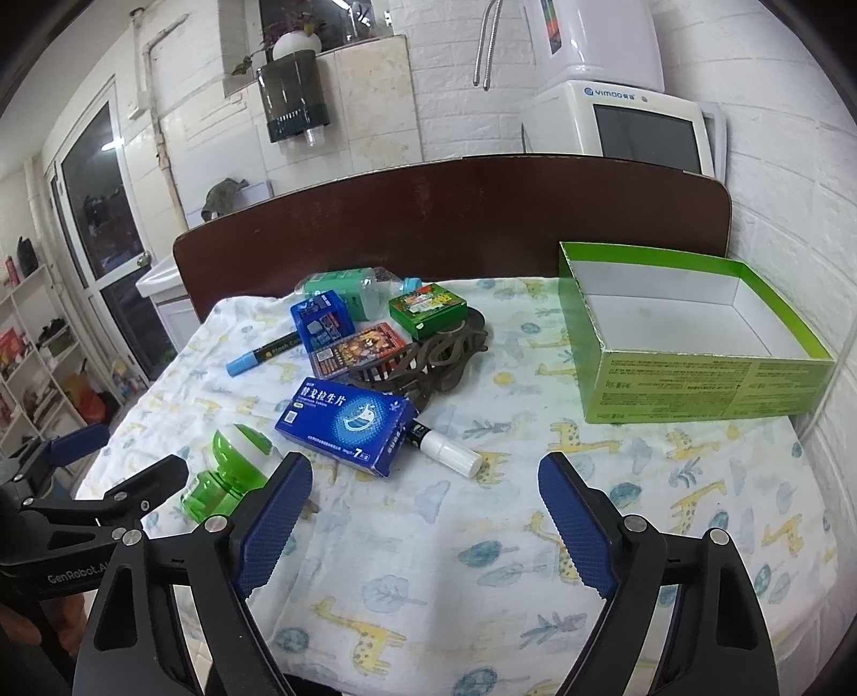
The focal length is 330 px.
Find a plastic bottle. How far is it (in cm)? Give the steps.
Position in the image: (364, 288)
Endpoints: (358, 268), (360, 321)
Span in pixels = sqrt((360 - 358)^2 + (321 - 268)^2) = 53 px
True span ≈ 6.0 cm
Depth = focal length * true span / span in pixels = 330 * 6.0 / 53 = 37.4 cm
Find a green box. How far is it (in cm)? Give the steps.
Position in the image: (427, 310)
Endpoints: (398, 322), (460, 297)
Span in pixels = sqrt((460 - 398)^2 + (322 - 297)^2) = 67 px
True span ≈ 6.5 cm
Depth = focal length * true span / span in pixels = 330 * 6.5 / 67 = 32.0 cm
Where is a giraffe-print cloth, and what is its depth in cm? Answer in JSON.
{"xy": [423, 581], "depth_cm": 15.2}
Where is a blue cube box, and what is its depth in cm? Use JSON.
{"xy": [358, 426], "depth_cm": 21.6}
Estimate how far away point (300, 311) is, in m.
0.314
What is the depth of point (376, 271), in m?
0.360
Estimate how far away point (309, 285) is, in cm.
36.2
